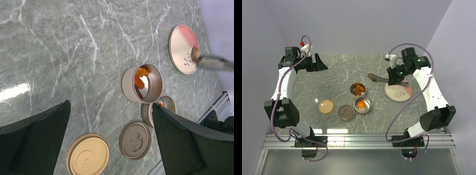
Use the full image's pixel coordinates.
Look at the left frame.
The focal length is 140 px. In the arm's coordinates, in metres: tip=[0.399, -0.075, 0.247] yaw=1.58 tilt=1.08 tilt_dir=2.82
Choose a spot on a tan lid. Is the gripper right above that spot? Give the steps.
Tan lid: at (88, 155)
Where the gripper would land: (64, 103)
Gap right in the image ≈ 0.062 m
Gap up in the image ≈ -0.129 m
Image right, in the arm's axes = (cos(yaw), sin(yaw)) = (cos(1.58), sin(1.58)) = (-0.009, 1.000)
Image up, in the arm's axes = (-sin(yaw), cos(yaw)) = (-1.000, -0.009)
Move = gap right × image right + gap up × image up = 0.062 × (-0.009, 1.000) + (-0.129) × (-1.000, -0.009) = (0.128, 0.063) m
New position = tip + move = (0.399, -0.075) + (0.128, 0.063) = (0.527, -0.012) m
Length of the move = √(0.128² + 0.063²) = 0.143 m
Lined up (within 0.02 m)? 0.143 ≥ 0.02, so no
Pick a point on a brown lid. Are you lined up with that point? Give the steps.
Brown lid: at (135, 140)
Where the gripper would land: (64, 103)
Gap right in the image ≈ 0.219 m
Gap up in the image ≈ -0.112 m
Image right, in the arm's axes = (cos(yaw), sin(yaw)) = (cos(1.58), sin(1.58)) = (-0.009, 1.000)
Image up, in the arm's axes = (-sin(yaw), cos(yaw)) = (-1.000, -0.009)
Move = gap right × image right + gap up × image up = 0.219 × (-0.009, 1.000) + (-0.112) × (-1.000, -0.009) = (0.110, 0.220) m
New position = tip + move = (0.399, -0.075) + (0.110, 0.220) = (0.509, 0.145) m
Length of the move = √(0.110² + 0.220²) = 0.246 m
Lined up (within 0.02 m)? 0.246 ≥ 0.02, so no
